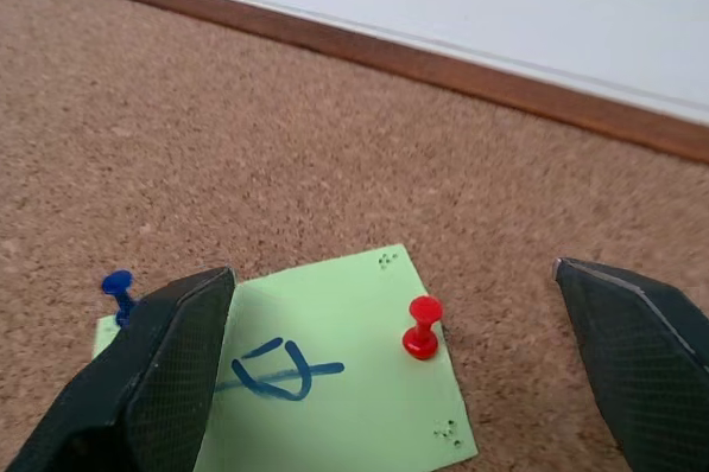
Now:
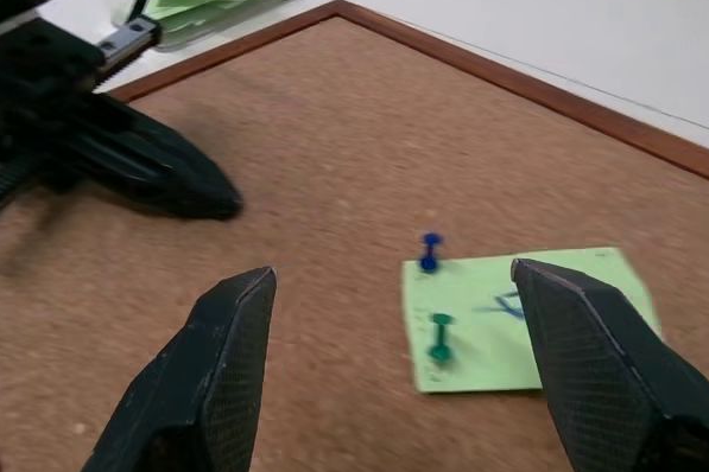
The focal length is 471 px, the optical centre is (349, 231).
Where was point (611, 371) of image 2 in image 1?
on the gripper
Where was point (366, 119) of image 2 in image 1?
[60, 107]
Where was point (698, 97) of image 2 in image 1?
[481, 12]
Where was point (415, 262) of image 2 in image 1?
[112, 318]
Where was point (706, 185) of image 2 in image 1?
[498, 113]
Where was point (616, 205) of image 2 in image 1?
[398, 161]
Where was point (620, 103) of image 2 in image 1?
[398, 31]
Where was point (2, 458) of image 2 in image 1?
out of view
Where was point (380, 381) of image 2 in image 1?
out of view
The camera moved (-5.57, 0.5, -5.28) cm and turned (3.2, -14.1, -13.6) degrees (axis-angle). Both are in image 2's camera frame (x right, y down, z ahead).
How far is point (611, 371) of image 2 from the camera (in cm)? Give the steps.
In image 1: it moves with the camera, so can't triangulate
Estimated depth ~ 6.7 cm
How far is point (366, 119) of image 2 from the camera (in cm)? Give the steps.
In image 1: (60, 107)
Lens distortion: small
Corrected for the turn = (60, 107) rotated by (-3.2, 14.1, 13.6) degrees = (232, 101)
Parallax in x = 232 - 366 = -134 px
Pixels from centre = 232 - 349 = -117 px
Depth = (focal length * move right - pixels from centre * move ahead) / parallax = (471 * (-5.57) - (-117) * (-5.28)) / (-134) = (-2623.47 - 617.76) / (-134) = -3241.23 / (-134) = 24.2 cm
